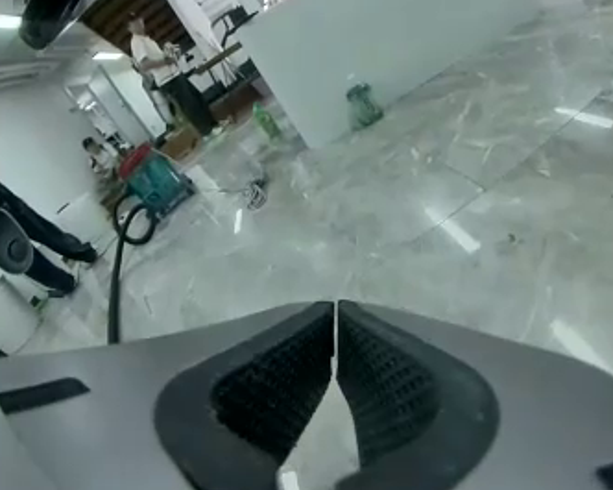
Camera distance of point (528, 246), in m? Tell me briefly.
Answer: In camera coordinates, point (528, 246) has a depth of 0.384 m.
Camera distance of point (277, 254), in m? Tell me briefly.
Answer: In camera coordinates, point (277, 254) has a depth of 0.781 m.
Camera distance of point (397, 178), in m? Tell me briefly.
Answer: In camera coordinates, point (397, 178) has a depth of 0.691 m.
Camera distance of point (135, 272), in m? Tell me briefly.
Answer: In camera coordinates, point (135, 272) has a depth of 1.371 m.
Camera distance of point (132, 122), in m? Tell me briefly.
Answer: In camera coordinates, point (132, 122) has a depth of 4.806 m.
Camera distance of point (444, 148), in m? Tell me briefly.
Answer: In camera coordinates, point (444, 148) has a depth of 0.654 m.
